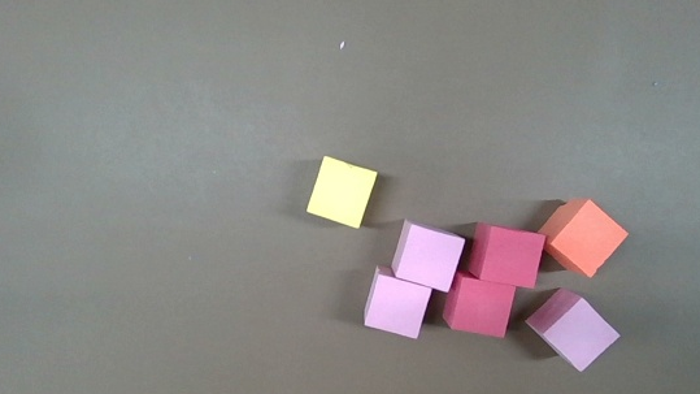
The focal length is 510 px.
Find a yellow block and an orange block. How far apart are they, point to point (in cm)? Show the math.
Yellow block: pixel (344, 191), depth ≈ 53.6 cm
Orange block: pixel (583, 237), depth ≈ 54.0 cm
Difference across the image ≈ 26.2 cm
Depth difference = 54.0 − 53.6 = 0.4 cm
Total distance = √(difference across the image² + depth difference²) = √(26.2² + 0.4²) = 26.2 cm
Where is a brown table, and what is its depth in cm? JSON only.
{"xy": [124, 133], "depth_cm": 58.8}
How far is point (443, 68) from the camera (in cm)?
57.4
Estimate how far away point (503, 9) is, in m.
0.565
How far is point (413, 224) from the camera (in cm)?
54.7
